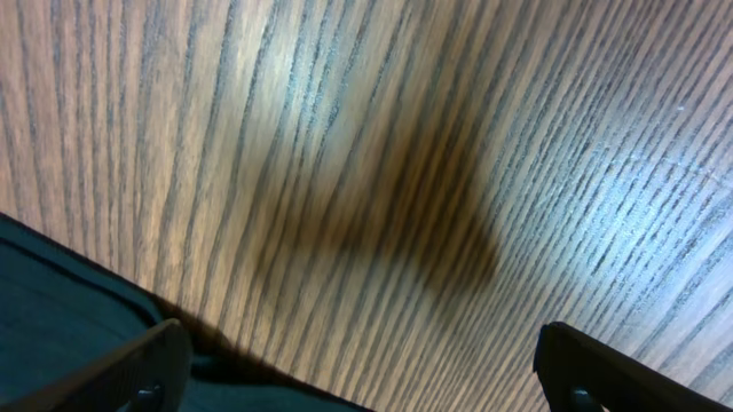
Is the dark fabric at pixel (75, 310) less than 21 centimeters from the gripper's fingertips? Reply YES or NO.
YES
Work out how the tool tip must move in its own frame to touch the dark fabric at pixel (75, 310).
11.4 centimeters left, then 2.7 centimeters down, then 4.2 centimeters forward
